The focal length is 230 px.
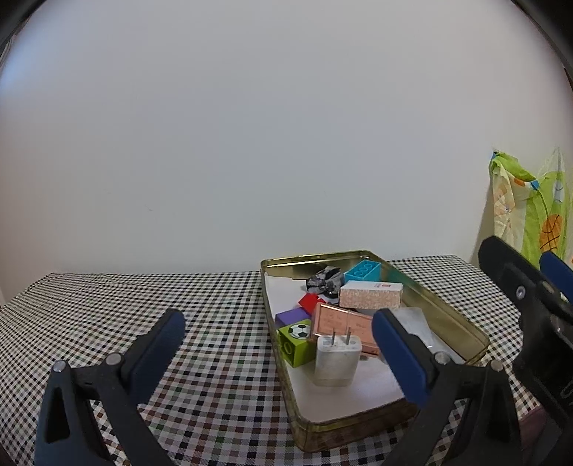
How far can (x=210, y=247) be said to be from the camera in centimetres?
42.5

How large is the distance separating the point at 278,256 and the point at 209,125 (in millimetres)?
282

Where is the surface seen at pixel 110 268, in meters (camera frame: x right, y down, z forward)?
(-0.423, 0.079, 0.421)

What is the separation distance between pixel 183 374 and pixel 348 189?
389 millimetres

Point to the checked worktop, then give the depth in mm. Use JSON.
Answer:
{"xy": [195, 326], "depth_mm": 262}

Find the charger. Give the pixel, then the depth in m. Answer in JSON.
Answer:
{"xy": [337, 359], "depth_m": 0.157}

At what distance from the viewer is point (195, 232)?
16.37 inches

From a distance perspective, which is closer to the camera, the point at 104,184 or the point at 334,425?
the point at 334,425

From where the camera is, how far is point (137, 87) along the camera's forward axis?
0.32 m

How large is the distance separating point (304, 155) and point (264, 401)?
0.37 m

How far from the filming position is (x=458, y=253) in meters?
0.46

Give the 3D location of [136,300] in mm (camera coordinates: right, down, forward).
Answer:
(-255, 111, 313)

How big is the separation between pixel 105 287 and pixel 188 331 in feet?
0.86

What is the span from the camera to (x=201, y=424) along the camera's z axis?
126 mm

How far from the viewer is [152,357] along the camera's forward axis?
0.211 feet

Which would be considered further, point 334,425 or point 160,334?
point 334,425

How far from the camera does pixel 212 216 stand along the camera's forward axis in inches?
16.15

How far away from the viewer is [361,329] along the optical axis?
0.19m

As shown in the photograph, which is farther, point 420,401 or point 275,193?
point 275,193
